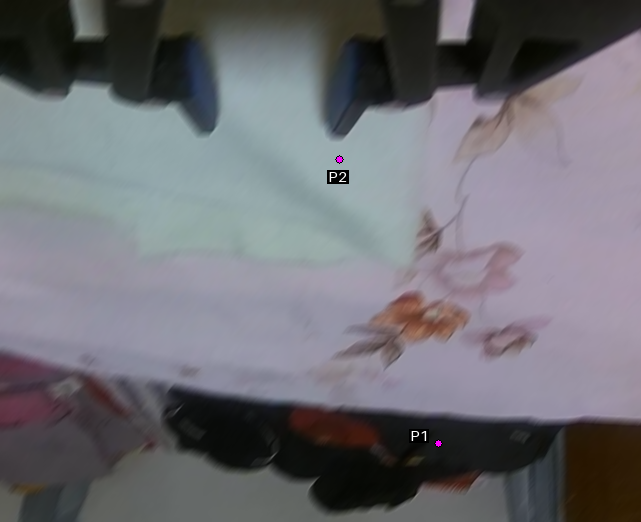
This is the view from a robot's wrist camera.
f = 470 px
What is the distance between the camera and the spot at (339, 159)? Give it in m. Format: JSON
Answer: {"estimate_m": 0.176}
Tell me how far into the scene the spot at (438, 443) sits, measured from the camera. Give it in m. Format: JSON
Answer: {"estimate_m": 0.928}
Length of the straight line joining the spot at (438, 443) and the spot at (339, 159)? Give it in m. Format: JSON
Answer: {"estimate_m": 0.904}
